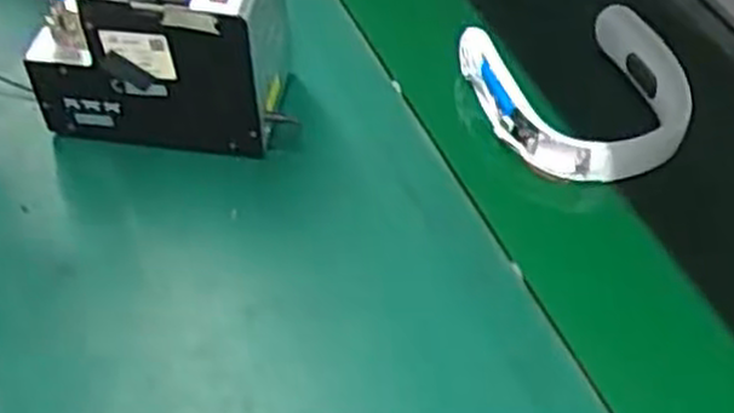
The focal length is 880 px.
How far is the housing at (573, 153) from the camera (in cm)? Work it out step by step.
Endpoints: (463, 78), (687, 78)
Real size ≈ 21.2 cm
Size in pixels = 687 − 463 = 224 px
Distance = focal length × real size ÷ size in pixels = 880 × 21.2 ÷ 224 = 83.3 cm
